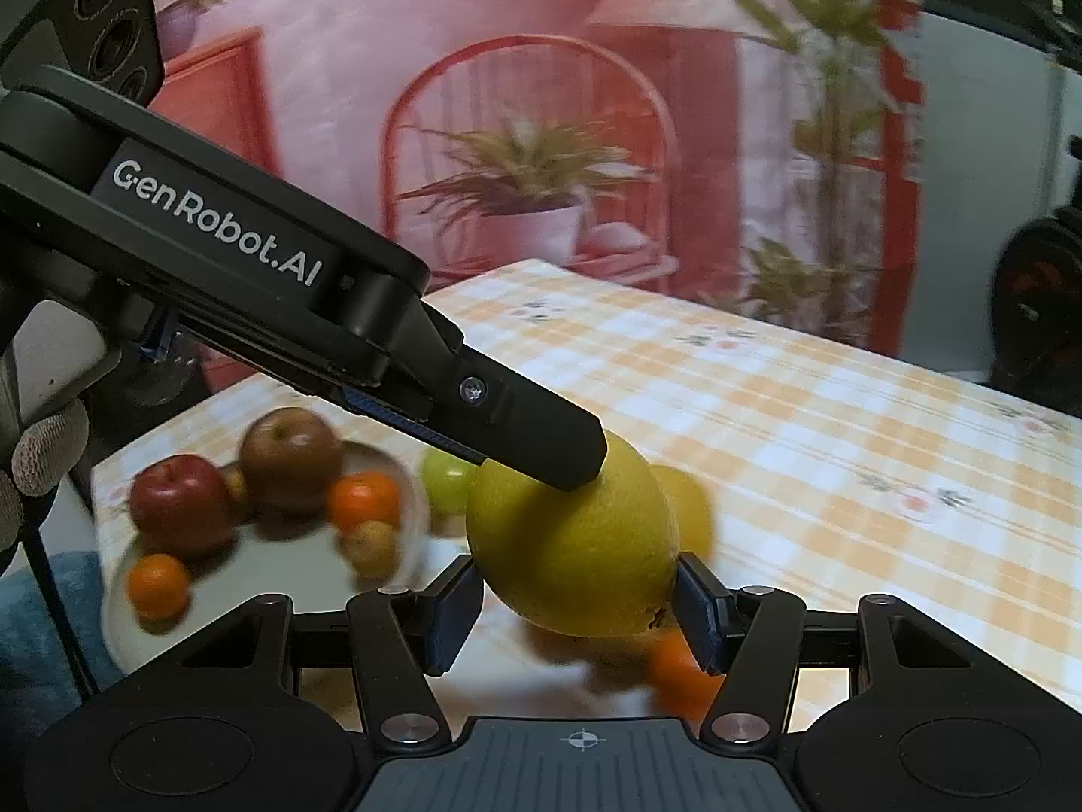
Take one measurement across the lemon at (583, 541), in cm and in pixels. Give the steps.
Physical span ≈ 4.9 cm
Edges: (477, 567), (674, 520)
Span in pixels = √((674 - 477)² + (567 - 520)²) = 203 px
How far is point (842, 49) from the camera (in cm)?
65.8
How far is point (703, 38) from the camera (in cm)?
62.9
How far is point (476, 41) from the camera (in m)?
0.58
